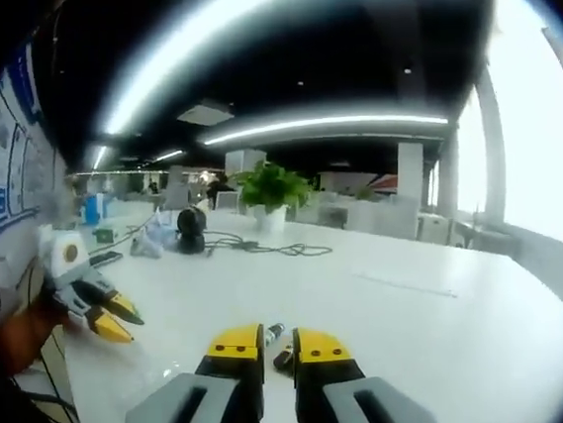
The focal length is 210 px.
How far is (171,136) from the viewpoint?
188.17 inches

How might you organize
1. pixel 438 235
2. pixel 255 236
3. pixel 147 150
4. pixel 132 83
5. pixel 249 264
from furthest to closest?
pixel 147 150, pixel 132 83, pixel 438 235, pixel 255 236, pixel 249 264

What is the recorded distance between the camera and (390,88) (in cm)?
256.5

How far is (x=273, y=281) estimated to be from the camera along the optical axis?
1.447ft

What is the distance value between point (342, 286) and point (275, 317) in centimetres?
18.6

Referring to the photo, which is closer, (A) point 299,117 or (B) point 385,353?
(B) point 385,353

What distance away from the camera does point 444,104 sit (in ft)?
8.064

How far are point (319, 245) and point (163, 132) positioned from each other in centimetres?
534.3

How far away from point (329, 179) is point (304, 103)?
2.161m

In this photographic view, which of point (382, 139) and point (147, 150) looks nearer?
point (382, 139)

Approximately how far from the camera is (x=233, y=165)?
5339mm

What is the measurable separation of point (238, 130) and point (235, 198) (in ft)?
6.473

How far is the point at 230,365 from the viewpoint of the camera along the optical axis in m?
0.064

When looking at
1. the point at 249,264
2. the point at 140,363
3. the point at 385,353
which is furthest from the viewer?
the point at 249,264

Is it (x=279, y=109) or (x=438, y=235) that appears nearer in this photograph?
(x=438, y=235)

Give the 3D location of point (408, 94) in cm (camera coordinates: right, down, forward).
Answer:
(203.4, -195.1, 256.3)

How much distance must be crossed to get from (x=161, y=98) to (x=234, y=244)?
388.5 cm

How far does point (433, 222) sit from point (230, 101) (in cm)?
394.7

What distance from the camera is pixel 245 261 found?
56.7 centimetres

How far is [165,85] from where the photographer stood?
8.808 feet

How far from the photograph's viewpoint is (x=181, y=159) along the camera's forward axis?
5.353 m

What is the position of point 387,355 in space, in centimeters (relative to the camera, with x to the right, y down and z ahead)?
(13.8, 18.4, 19.8)

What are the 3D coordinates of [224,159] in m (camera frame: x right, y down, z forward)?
(-1.562, -1.418, 5.463)
